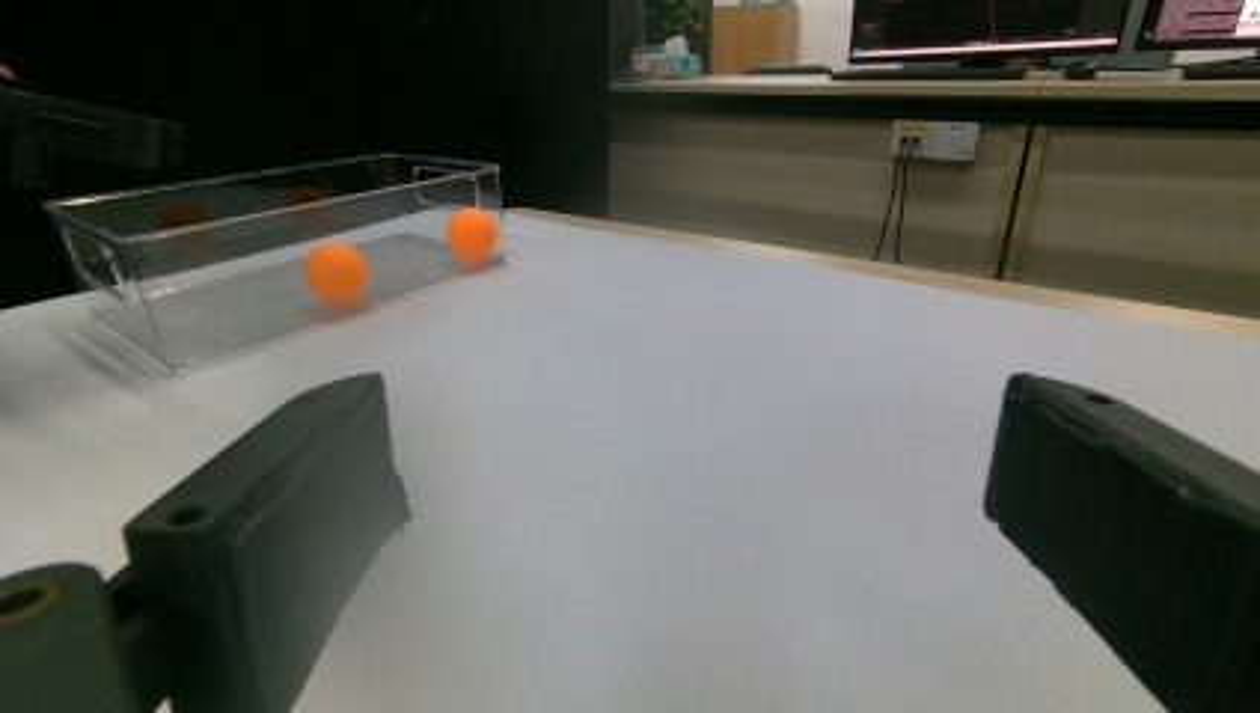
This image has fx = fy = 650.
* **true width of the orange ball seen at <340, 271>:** 39 mm
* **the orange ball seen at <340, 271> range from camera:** 408 mm
